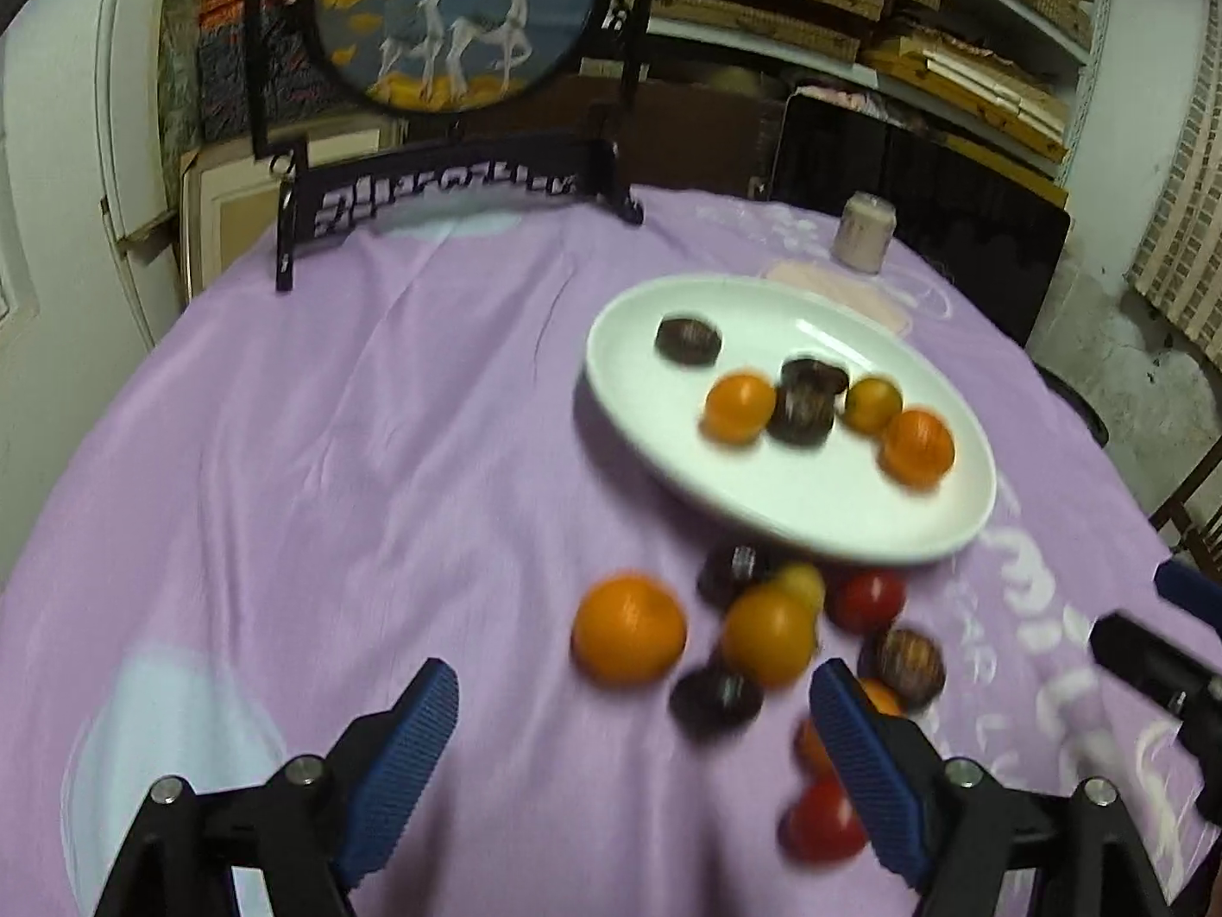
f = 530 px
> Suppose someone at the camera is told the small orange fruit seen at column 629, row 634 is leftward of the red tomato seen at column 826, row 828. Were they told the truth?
yes
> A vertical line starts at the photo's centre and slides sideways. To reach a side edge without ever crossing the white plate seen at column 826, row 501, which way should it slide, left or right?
left
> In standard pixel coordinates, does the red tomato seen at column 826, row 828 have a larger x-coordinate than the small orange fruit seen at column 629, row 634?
yes
